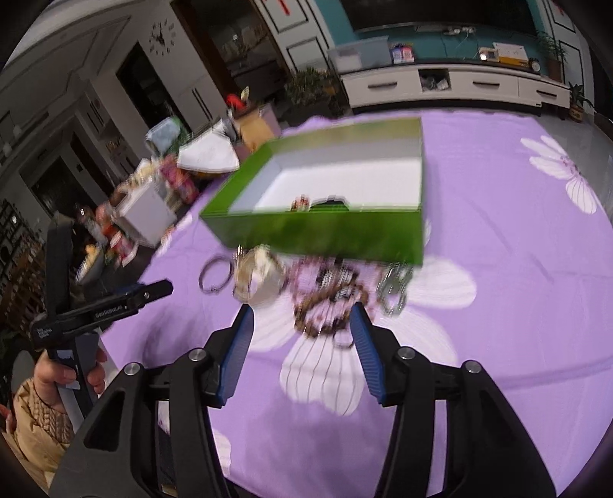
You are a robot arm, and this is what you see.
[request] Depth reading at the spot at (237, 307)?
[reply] 27 cm
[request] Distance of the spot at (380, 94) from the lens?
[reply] 146 cm
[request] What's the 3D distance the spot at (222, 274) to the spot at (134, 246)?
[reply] 45 cm
